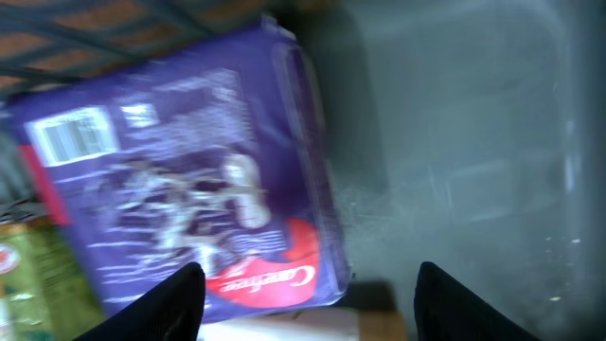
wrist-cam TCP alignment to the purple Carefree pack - 4.4cm to the left, 1.9cm up
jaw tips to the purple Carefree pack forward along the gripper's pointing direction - 3.8cm
